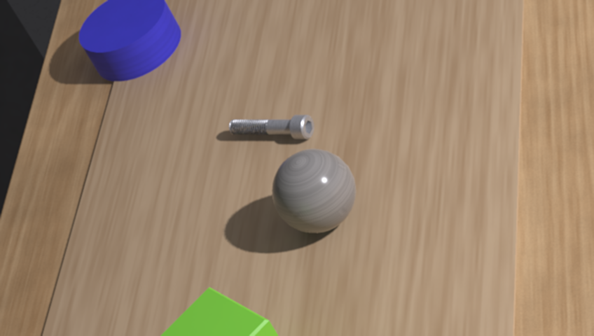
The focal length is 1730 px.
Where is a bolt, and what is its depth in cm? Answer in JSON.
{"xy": [275, 127], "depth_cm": 88.6}
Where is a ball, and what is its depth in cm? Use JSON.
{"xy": [314, 190], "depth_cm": 80.1}
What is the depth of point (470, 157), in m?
0.826
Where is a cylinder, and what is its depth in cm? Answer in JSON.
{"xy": [129, 38], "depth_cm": 97.1}
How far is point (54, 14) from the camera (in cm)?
285.1
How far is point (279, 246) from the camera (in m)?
0.833
